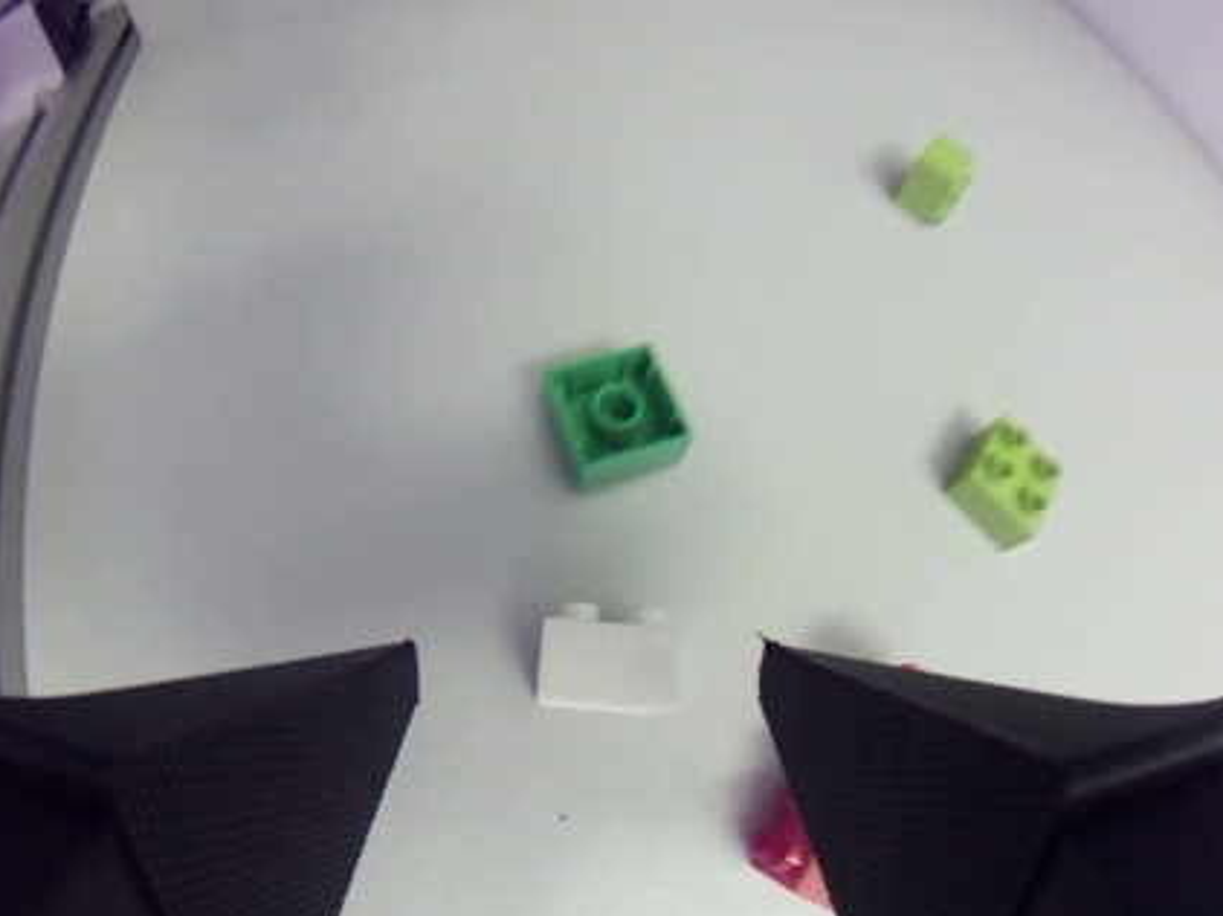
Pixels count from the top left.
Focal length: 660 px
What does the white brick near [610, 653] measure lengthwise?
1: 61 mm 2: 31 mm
2
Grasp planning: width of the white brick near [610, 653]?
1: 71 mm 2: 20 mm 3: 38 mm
2
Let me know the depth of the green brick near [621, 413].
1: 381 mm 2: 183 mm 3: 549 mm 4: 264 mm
2
